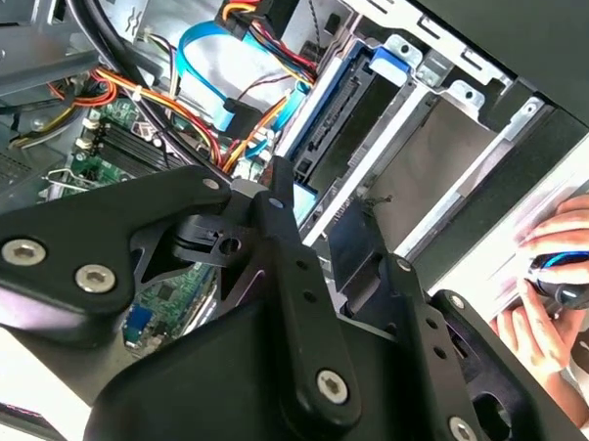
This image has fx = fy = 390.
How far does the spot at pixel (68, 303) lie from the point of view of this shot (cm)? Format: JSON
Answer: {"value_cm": 5.9}
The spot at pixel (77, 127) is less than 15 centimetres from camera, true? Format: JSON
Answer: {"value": false}
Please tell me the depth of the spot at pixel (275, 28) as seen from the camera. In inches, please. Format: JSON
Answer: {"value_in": 5.8}
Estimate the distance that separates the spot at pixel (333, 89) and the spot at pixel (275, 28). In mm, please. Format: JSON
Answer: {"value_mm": 49}
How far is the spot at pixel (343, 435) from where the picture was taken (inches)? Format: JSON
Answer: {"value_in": 2.4}
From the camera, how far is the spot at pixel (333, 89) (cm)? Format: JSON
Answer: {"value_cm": 18.7}
